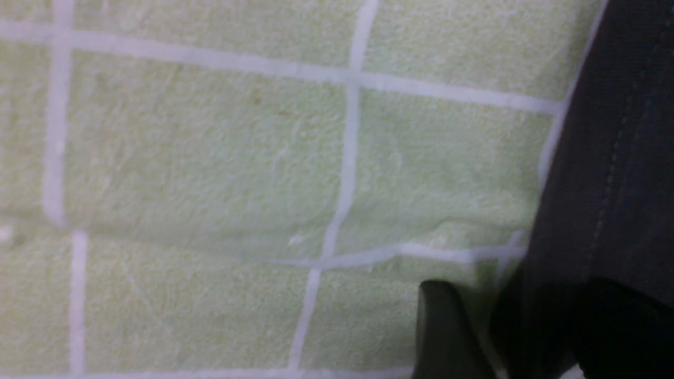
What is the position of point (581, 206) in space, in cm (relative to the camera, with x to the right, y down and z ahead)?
(5.2, 0.2, 10.3)

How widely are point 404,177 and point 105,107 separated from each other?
0.186 feet

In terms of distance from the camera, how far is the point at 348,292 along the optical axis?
111 millimetres

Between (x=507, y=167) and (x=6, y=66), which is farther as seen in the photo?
(x=507, y=167)

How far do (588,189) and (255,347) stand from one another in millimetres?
83

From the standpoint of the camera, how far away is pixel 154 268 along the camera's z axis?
0.322 feet

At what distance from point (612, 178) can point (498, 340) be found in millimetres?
48

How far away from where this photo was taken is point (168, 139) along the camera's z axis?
0.09 meters

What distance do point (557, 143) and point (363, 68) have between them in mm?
48

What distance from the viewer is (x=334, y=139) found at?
0.09 m

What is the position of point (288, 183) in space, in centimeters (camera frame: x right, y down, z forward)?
(-1.0, -0.2, 9.2)

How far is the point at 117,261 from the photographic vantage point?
0.314 feet

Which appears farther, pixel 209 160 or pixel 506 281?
pixel 506 281

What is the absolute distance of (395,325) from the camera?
119 mm

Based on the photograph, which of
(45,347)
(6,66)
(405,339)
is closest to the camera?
(6,66)

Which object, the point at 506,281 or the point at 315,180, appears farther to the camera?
the point at 506,281

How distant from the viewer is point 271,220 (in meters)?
0.09

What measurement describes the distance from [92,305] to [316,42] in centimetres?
7.0

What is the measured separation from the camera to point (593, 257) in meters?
0.10

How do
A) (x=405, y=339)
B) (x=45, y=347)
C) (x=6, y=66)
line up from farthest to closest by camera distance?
(x=405, y=339) > (x=45, y=347) > (x=6, y=66)

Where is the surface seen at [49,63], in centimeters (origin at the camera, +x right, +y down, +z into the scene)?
(-4.8, -2.2, 7.9)

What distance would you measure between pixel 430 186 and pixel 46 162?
7.2cm

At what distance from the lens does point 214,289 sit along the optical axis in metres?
0.10
